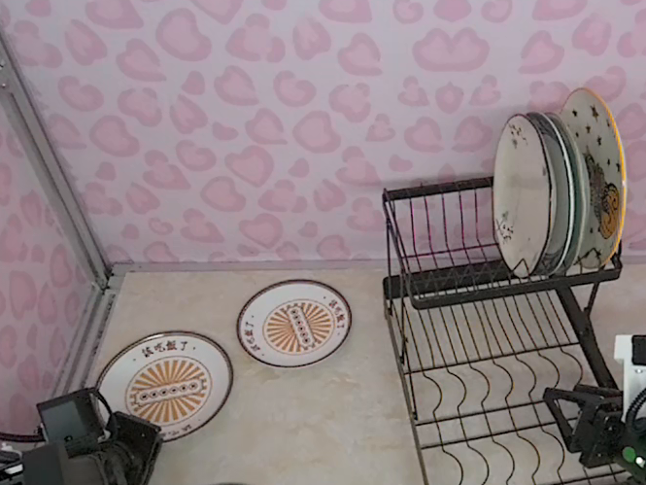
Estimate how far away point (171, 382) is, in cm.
107.6
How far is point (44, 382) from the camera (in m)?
1.112
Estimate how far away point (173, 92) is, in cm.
102.4
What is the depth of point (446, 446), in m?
0.982
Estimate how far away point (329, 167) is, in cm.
112.0
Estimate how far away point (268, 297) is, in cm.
116.9
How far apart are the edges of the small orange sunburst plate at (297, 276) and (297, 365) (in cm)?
16.2
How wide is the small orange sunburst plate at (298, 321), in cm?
18.0
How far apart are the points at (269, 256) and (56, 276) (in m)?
0.338
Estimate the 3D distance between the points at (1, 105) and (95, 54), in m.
0.151
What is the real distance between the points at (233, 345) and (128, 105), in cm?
37.6
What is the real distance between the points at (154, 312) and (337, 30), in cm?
53.7
